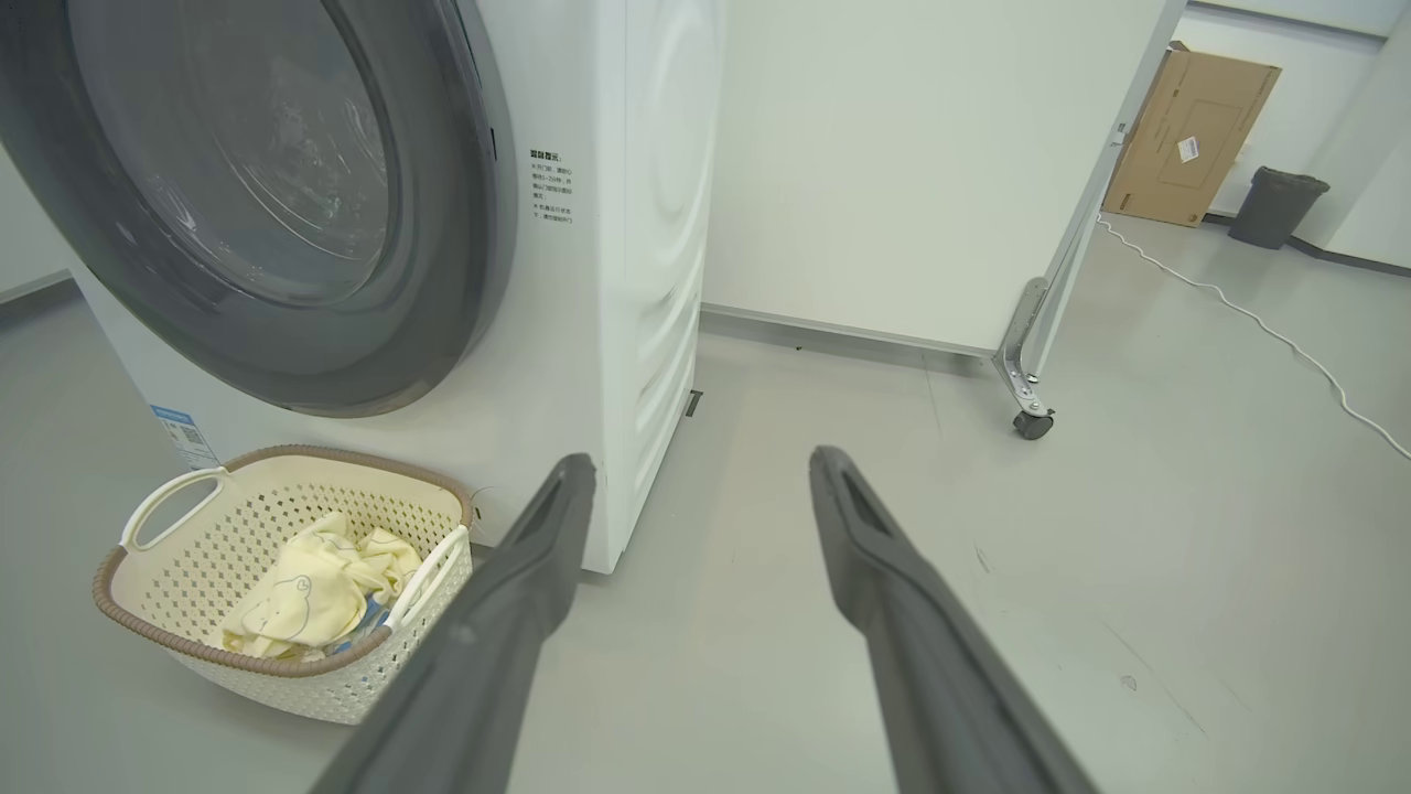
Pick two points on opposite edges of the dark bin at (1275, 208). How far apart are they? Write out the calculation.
Real size: about 24.8 cm
Endpoints: (1247, 195), (1301, 220)
Size in the image = sqrt((1301 - 1247)^2 + (220 - 195)^2) = 60 px
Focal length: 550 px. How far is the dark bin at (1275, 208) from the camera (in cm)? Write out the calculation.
Depth = focal length * real size / size in the image = 550 * 24.8 / 60 = 227.3 cm
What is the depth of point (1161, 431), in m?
1.02
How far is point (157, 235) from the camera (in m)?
0.47
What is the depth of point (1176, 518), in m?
0.82
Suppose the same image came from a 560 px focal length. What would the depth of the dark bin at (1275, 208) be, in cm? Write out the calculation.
Depth = focal length * real size / size in the image = 560 * 24.8 / 60 = 231.5 cm
